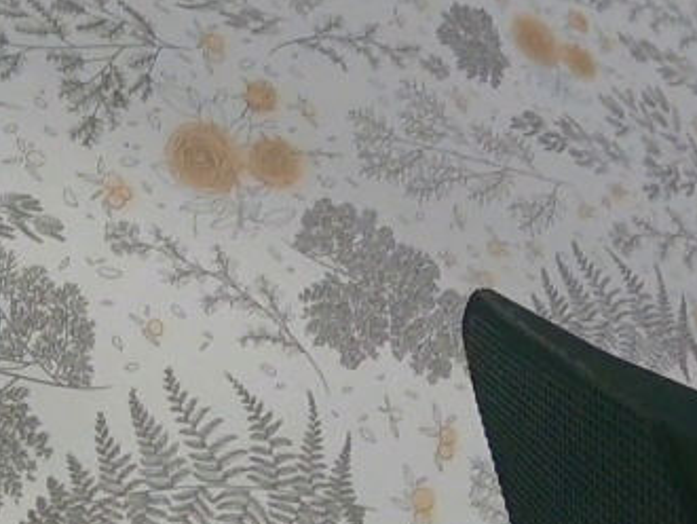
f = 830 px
For the point at [579, 13] and the point at [165, 290], how much farther from the camera is the first? Roughly is fine. Tell me briefly.
Answer: The point at [579, 13] is farther from the camera than the point at [165, 290] by 25 centimeters.
For the point at [672, 273] and the point at [205, 372], how much farther from the camera is the first? Roughly is fine. Tell me briefly.
Answer: The point at [672, 273] is farther from the camera than the point at [205, 372] by 21 centimeters.
For the point at [689, 260] and the point at [577, 436], how much farther from the camera is the first? Roughly is fine. Tell me briefly.
Answer: The point at [689, 260] is farther from the camera than the point at [577, 436] by 49 centimeters.
